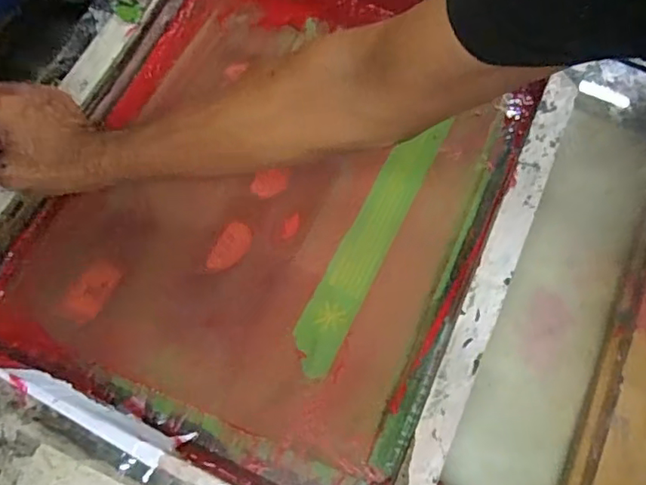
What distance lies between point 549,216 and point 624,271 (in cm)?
9.1

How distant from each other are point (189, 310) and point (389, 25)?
11.60 inches

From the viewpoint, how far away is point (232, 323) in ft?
1.624

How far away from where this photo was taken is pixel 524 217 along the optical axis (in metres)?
0.481

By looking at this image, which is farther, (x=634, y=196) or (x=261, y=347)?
(x=634, y=196)

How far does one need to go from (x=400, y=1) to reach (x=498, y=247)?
0.294 meters

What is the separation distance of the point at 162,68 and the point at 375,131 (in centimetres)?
32.0

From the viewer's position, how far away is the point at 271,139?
411 mm

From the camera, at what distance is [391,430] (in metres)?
0.462

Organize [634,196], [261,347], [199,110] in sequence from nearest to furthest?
[199,110], [261,347], [634,196]

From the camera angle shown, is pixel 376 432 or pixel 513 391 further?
pixel 513 391

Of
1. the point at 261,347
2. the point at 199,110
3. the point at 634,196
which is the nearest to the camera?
the point at 199,110

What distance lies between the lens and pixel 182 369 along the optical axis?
0.481 m

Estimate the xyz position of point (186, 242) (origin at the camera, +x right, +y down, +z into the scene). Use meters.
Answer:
(-0.125, 0.000, 0.527)

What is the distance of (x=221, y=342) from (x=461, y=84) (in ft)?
0.979

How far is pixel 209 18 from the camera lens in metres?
0.607

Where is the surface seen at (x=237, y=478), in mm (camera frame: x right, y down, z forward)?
(-67, 189, 447)

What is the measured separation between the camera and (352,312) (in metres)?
0.494

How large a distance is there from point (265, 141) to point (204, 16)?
27.4 cm

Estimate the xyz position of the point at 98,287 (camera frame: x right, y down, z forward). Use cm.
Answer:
(-19.7, 4.0, 50.8)

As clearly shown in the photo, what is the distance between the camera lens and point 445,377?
437 millimetres

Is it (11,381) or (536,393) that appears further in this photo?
(536,393)

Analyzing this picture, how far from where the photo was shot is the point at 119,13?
559mm
